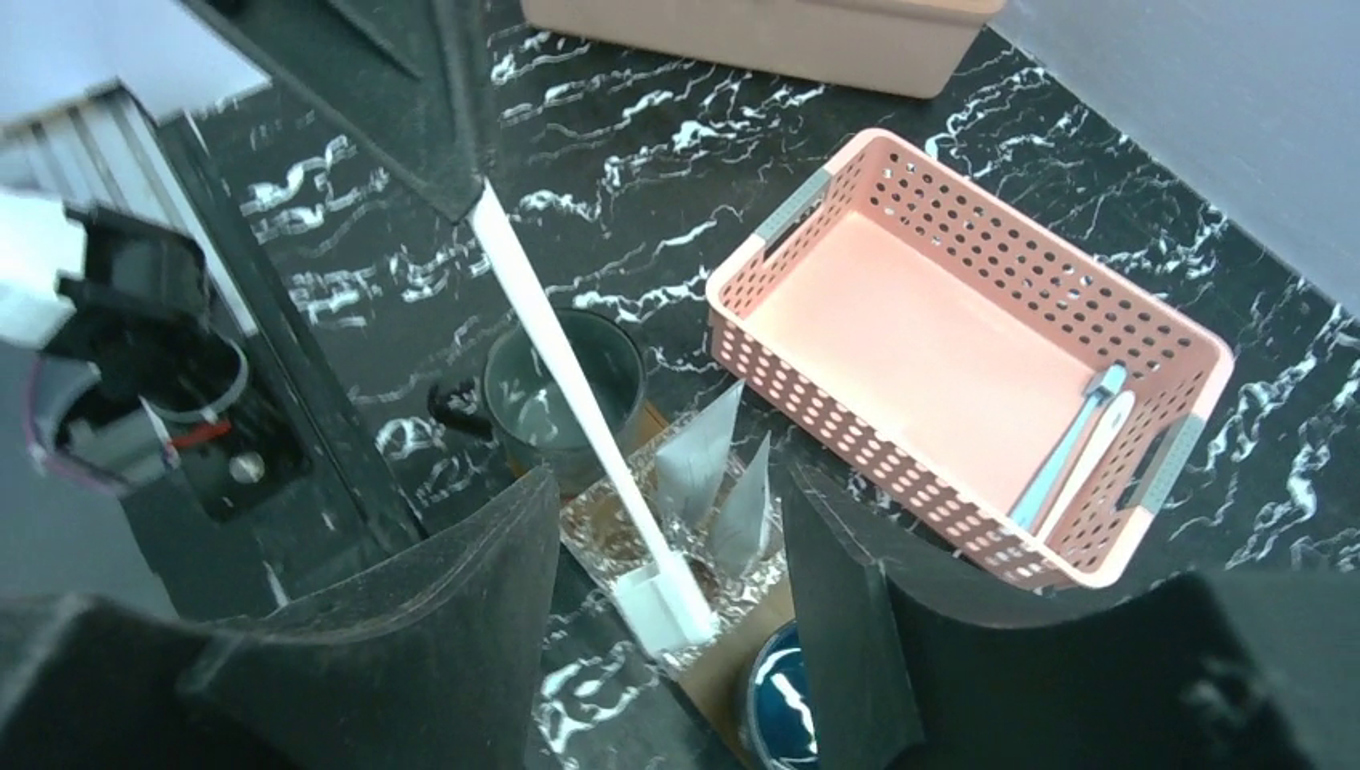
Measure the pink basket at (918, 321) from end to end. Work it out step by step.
True span ≈ 29.5 cm
Opposite edges: (754, 236), (1166, 493)
Span in the image = sqrt((1166 - 754)^2 + (493 - 236)^2) = 486 px
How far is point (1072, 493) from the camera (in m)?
0.481
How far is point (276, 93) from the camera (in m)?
0.616
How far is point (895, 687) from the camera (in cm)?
7.7
